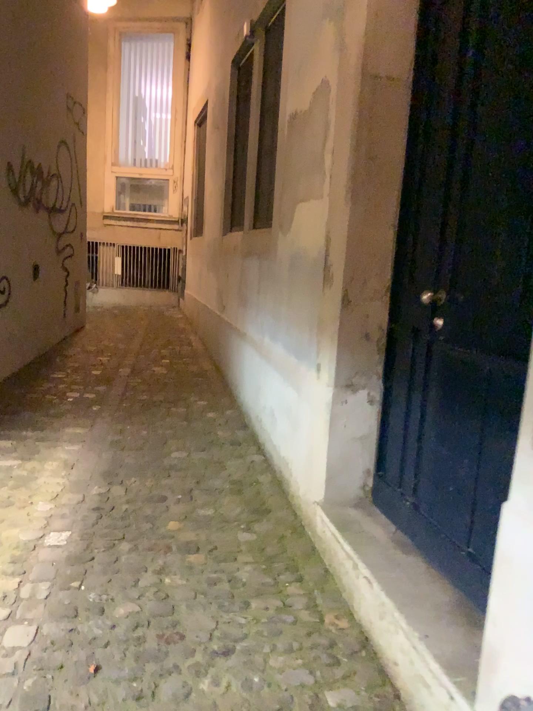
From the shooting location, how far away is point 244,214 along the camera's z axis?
4359mm

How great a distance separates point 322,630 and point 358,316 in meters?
1.07

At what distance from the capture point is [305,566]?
2.13 m

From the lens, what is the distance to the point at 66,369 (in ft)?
13.8

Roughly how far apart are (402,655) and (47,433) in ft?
7.20

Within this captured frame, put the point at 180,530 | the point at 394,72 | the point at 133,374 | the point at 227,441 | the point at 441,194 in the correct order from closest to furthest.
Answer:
the point at 441,194 < the point at 394,72 < the point at 180,530 < the point at 227,441 < the point at 133,374

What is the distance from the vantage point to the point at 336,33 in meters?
2.23

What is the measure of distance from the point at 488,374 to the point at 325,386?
740mm

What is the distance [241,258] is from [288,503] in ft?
6.02

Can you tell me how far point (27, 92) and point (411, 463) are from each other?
12.0ft

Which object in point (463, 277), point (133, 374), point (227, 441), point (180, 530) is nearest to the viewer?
point (463, 277)

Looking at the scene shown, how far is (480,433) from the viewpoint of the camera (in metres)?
1.68

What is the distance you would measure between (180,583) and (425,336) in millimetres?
1183

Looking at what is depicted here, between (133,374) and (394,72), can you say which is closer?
(394,72)

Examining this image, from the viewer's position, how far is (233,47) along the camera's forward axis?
4387 mm

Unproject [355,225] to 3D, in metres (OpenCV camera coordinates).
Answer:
(0.33, -0.44, 2.13)

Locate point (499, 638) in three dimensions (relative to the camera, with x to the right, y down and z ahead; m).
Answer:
(0.47, 0.59, 1.19)

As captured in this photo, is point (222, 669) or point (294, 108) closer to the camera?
point (222, 669)

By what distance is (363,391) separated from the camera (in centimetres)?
224

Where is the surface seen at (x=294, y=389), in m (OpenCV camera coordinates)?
(0.13, 0.18, 2.62)

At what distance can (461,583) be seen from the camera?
5.63 feet

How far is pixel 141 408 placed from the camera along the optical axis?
3.59 m

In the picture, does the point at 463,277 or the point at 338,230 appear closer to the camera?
the point at 463,277
